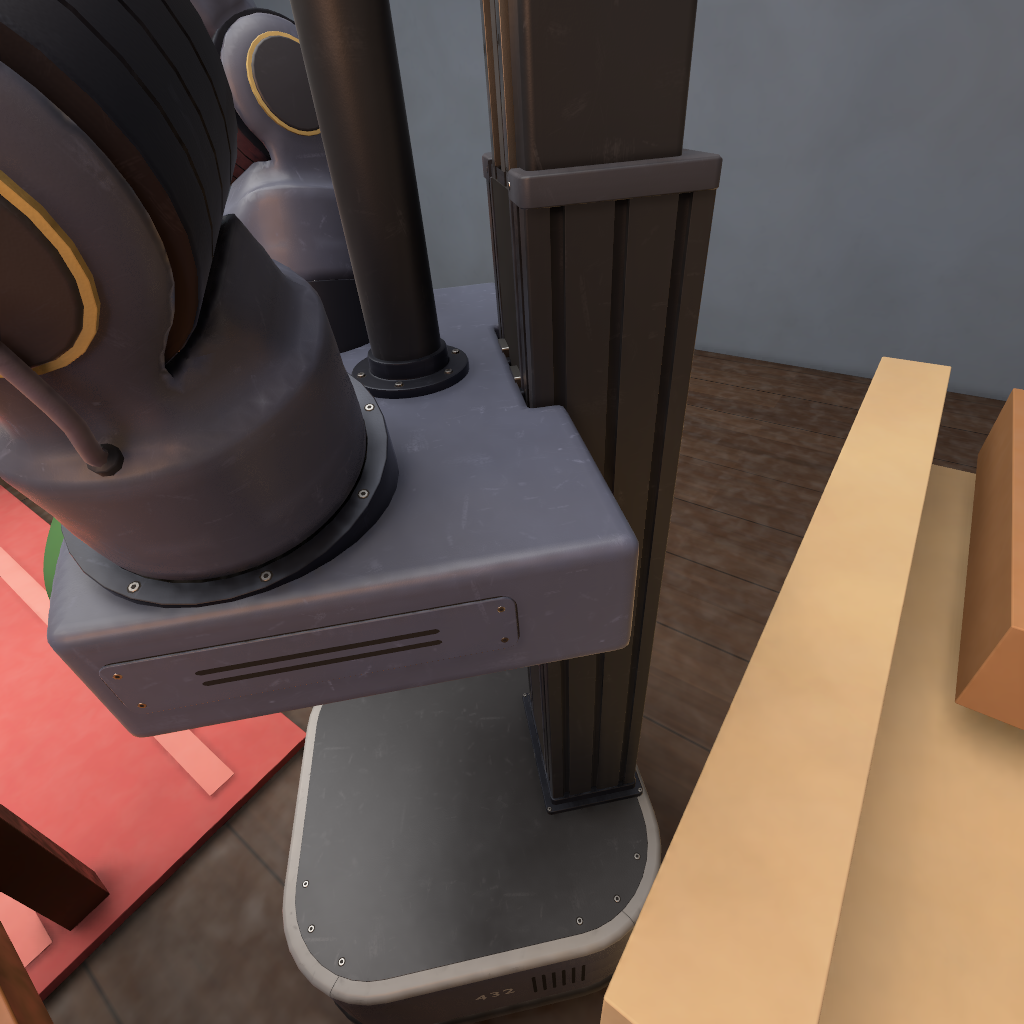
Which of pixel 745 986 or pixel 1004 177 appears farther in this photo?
pixel 1004 177

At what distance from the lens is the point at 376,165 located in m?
0.317

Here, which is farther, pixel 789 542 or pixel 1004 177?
pixel 1004 177

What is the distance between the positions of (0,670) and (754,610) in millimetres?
1767

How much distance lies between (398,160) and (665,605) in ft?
3.837

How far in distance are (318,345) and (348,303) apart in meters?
0.278

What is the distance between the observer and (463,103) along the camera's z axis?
255.5 centimetres

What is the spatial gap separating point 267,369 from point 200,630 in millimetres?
119

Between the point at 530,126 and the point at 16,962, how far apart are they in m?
0.655

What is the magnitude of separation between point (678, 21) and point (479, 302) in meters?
0.307

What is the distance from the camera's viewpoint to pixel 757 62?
1874 mm

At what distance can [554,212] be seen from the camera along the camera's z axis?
11.90 inches

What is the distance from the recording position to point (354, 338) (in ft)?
1.541

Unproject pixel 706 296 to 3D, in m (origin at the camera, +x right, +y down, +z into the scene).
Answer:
(0.853, -0.945, 2.383)

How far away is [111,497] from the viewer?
7.24 inches

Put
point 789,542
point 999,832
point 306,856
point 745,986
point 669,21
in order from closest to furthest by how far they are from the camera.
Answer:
1. point 669,21
2. point 745,986
3. point 999,832
4. point 306,856
5. point 789,542

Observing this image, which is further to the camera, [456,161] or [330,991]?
[456,161]

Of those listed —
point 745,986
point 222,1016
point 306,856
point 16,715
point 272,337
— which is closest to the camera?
point 272,337

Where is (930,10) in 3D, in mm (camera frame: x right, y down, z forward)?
(1226, -1469, 1592)

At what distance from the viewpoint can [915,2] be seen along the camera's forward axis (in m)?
1.600

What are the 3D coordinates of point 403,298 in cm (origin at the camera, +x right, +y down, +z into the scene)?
(-7.3, -14.3, 36.4)

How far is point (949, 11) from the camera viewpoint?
1572mm

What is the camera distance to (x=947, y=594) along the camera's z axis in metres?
0.748
